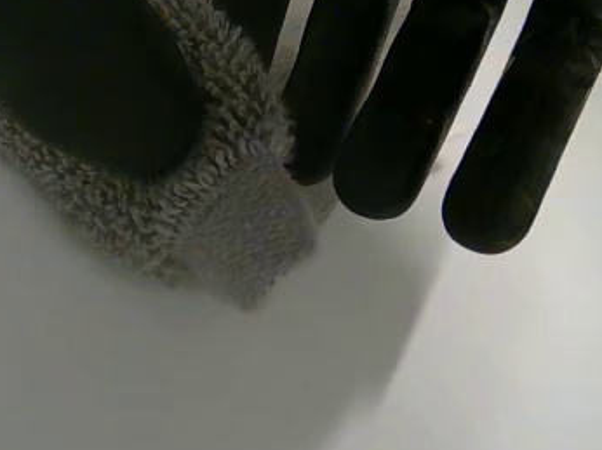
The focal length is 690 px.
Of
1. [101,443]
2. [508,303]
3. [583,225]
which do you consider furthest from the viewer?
[583,225]

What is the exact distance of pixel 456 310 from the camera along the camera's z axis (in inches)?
6.71

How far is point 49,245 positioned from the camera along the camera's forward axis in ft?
0.391

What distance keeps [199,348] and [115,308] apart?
0.017m

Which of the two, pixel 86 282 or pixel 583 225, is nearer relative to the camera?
pixel 86 282

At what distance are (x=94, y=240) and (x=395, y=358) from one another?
2.67 inches

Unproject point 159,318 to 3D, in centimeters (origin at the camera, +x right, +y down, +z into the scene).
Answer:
(-2.5, 1.7, 12.2)

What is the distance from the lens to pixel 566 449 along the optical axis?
0.160 m

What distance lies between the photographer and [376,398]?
13.8 cm

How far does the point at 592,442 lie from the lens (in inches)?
6.56

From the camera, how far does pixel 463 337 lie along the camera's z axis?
0.542 feet

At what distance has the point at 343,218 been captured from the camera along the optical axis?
170 millimetres

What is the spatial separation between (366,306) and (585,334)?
78 millimetres

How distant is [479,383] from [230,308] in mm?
63

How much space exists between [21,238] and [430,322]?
93mm

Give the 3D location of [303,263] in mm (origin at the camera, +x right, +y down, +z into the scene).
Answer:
(0, 8, 148)

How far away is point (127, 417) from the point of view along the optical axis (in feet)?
0.356

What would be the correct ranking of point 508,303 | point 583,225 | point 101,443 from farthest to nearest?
point 583,225
point 508,303
point 101,443

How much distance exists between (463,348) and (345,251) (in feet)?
0.119

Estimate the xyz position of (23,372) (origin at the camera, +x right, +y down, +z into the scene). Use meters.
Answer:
(-0.043, 0.023, 0.103)

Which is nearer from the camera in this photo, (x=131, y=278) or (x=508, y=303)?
(x=131, y=278)

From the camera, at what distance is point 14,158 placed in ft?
0.405

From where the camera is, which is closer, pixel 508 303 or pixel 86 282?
pixel 86 282
